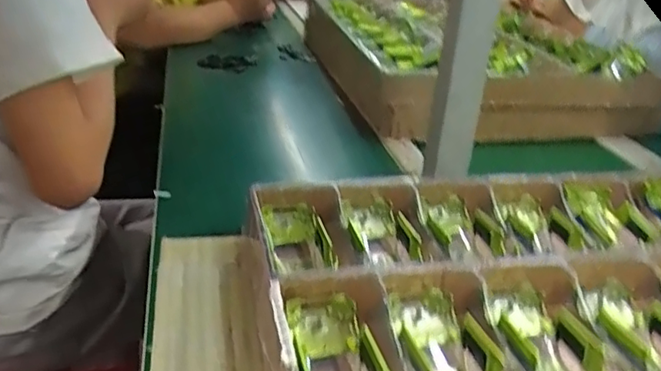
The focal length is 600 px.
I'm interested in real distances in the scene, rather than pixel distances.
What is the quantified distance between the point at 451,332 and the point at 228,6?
1126 millimetres

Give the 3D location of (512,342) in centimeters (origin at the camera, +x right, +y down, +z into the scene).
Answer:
(13.0, 11.2, 43.1)

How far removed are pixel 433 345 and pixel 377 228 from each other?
16.4 centimetres

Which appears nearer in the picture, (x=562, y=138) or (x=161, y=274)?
(x=161, y=274)

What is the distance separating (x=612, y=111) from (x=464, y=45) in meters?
0.39

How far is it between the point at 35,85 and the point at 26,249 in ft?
0.76

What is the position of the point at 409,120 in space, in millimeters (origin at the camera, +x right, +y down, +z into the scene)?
(111, -91, 837)

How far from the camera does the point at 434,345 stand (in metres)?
0.44

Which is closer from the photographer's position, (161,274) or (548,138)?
(161,274)

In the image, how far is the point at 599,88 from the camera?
0.86 m

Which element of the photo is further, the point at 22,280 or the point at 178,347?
the point at 22,280

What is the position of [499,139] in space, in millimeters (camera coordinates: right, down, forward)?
(241, -66, 857)

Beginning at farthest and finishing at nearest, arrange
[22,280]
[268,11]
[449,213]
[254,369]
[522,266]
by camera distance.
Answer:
[268,11], [22,280], [449,213], [522,266], [254,369]

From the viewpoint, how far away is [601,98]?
0.86 metres

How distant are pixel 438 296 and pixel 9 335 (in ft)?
1.68

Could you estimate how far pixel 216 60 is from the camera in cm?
117.6

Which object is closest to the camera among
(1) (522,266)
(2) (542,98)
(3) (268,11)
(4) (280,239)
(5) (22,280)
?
(1) (522,266)

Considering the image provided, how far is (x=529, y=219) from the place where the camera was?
610 mm

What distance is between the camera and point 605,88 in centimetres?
86.6

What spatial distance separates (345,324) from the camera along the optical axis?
44.4cm

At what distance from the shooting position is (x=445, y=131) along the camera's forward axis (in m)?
0.65

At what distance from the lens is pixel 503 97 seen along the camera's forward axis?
2.728 feet
